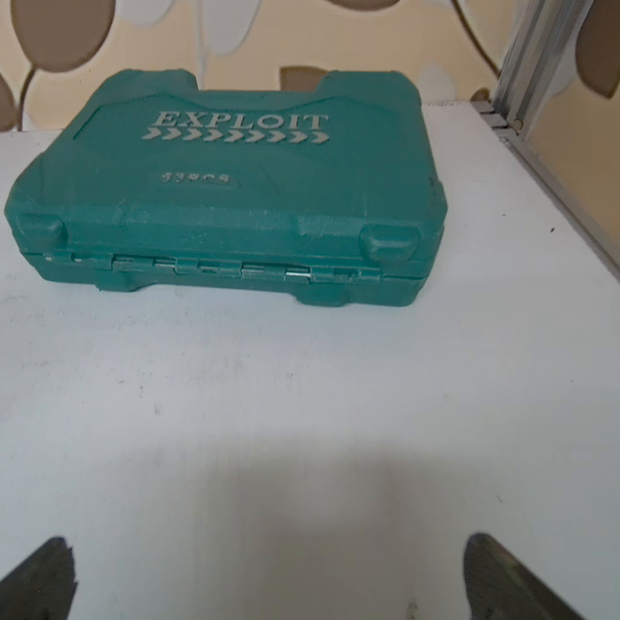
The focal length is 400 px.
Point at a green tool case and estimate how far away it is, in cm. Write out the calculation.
Location: (277, 191)
Opposite edges: (14, 185), (442, 189)
Size in the image = √((442 - 14)² + (189 - 185)²) = 428 px
True size ≈ 24.1 cm
Depth = focal length · true size / size in the image = 400 · 24.1 / 428 = 22.5 cm
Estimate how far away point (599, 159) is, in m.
0.32
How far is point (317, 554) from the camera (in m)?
0.16
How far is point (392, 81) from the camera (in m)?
0.30
